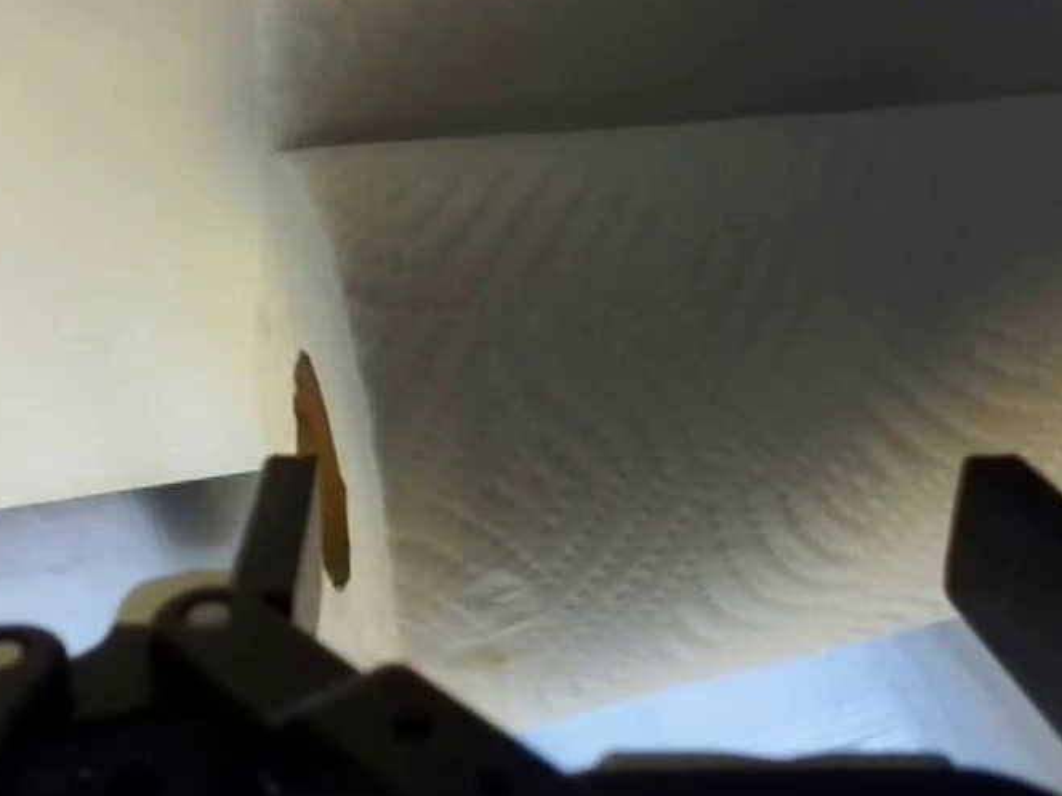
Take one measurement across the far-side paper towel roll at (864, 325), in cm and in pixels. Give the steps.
Real size ≈ 10.3 cm
Endpoints: (847, 116), (889, 629)
Apparent size = √((889 - 847)² + (629 - 116)²) = 515 px
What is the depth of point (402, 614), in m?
0.184
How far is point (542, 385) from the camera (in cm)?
18.9
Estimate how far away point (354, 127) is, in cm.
22.9
